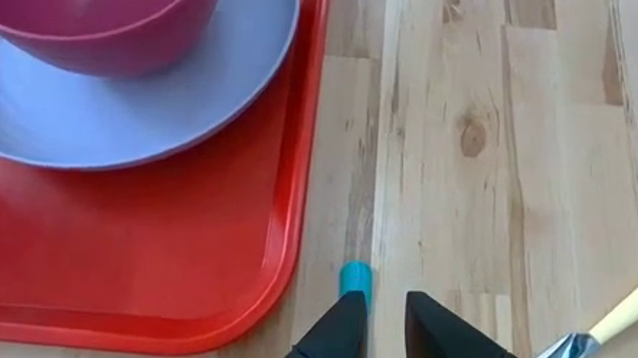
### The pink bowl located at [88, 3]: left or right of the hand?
Left.

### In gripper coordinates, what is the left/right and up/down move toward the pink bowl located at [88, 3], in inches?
7.5 inches left, 3.9 inches up.

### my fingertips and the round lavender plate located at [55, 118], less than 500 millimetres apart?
Yes.

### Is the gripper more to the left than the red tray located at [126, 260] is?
No.

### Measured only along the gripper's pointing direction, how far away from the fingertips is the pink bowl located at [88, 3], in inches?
Around 10.2 inches.

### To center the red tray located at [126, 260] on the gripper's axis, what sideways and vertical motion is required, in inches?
5.7 inches left, 2.2 inches down.

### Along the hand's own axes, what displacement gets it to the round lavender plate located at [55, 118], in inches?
8.0 inches left, 1.0 inches up, 8.4 inches forward.

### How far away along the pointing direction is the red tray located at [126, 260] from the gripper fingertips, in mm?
Around 163 millimetres.

